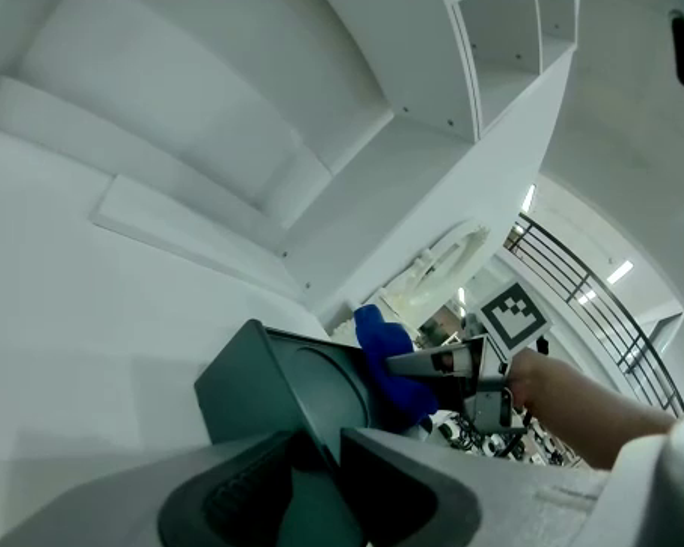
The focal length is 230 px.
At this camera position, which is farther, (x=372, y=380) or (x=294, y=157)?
(x=294, y=157)

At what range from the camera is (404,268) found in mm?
1162

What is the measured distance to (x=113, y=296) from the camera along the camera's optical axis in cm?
13.5

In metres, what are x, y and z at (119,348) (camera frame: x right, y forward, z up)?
(-0.156, 0.110, -0.046)

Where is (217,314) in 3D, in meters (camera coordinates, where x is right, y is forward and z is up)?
(-0.143, 0.235, -0.043)

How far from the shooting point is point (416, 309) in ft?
4.803

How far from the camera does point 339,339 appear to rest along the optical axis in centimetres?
100.0

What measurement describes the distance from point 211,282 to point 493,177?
1308 millimetres

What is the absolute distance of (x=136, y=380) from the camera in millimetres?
104

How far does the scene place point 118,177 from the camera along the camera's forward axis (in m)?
0.269

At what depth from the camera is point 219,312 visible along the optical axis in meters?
0.238

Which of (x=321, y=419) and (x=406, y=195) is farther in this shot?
(x=406, y=195)

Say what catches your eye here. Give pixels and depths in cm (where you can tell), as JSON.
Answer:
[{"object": "box", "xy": [293, 383]}, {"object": "blue cloth", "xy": [389, 362], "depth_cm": 26.4}]

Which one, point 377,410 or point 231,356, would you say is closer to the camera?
point 231,356

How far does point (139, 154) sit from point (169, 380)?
40.1 centimetres

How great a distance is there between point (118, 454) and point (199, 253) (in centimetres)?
26.5

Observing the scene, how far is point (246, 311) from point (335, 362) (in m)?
0.156

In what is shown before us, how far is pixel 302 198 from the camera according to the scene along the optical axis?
0.591 metres
